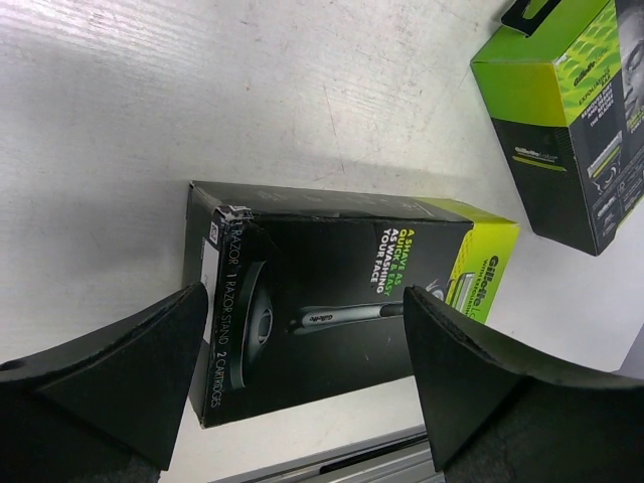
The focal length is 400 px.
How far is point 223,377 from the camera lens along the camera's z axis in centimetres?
16.1

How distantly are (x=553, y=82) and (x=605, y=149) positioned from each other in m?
0.078

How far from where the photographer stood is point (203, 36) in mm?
162

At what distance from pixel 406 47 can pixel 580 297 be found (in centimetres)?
38.3

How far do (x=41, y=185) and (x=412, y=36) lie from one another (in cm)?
19.2

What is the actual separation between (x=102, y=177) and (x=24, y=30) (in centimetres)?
5.5

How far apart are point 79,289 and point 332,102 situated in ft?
0.489

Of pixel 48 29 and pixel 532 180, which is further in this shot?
pixel 532 180

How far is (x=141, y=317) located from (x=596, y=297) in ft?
1.746

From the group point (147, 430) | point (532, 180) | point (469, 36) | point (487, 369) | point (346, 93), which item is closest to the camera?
point (487, 369)

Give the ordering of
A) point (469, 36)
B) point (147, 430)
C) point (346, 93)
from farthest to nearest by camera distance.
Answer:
point (469, 36) → point (346, 93) → point (147, 430)

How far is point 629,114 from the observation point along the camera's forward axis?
251 millimetres

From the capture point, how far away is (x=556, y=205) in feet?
0.956

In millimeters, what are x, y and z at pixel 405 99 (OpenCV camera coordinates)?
(49, -84, 226)

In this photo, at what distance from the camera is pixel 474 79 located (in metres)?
0.248

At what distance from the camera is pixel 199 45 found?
0.535 ft

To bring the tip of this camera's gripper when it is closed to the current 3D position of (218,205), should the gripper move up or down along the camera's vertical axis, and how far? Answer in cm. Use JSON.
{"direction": "up", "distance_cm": 3.2}

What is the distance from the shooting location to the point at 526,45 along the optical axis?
21.7 centimetres

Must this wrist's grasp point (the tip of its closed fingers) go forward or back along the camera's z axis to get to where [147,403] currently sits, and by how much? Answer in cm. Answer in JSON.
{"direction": "back", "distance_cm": 5.1}

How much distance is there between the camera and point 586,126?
9.13 inches

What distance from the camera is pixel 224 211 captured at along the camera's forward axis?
0.143 metres

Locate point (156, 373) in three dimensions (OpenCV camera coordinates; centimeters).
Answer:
(-4.3, 3.4, 10.3)

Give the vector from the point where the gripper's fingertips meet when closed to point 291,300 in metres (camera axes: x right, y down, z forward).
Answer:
(-0.007, 0.005, 0.015)

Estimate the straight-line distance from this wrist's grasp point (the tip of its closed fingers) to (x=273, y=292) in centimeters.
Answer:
1.6

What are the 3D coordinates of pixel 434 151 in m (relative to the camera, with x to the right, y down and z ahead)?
(0.073, -0.060, 0.252)

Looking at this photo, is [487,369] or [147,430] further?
[147,430]
